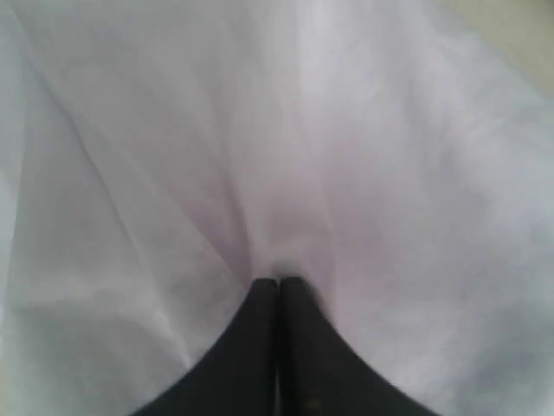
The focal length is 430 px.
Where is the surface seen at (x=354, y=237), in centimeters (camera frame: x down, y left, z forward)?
(1.6, -2.7, 14.4)

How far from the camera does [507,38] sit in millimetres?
173

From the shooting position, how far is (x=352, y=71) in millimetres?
171

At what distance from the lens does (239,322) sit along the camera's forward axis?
90mm

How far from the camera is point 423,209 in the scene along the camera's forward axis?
0.469 ft

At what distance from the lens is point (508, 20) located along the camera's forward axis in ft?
0.583

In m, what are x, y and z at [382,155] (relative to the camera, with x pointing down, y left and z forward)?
(-0.013, -0.038, 0.154)

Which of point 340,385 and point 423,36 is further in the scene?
point 423,36

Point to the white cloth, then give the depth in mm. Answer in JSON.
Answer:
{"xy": [346, 156], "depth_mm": 157}

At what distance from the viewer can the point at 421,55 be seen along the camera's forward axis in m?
0.167

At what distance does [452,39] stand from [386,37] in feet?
0.082

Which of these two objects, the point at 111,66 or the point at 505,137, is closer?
the point at 505,137

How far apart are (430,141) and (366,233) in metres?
0.041

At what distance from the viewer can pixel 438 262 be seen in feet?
0.443

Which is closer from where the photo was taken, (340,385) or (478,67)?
(340,385)

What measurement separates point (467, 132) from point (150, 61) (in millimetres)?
135

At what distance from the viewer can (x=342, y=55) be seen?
0.175 metres

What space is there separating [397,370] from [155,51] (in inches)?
6.36
